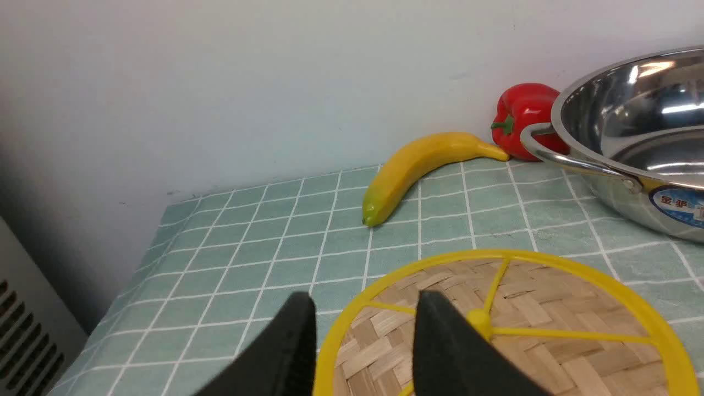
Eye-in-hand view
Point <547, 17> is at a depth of 0.474 m.
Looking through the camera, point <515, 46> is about 0.488 m away.
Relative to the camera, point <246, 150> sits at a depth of 0.570 m.
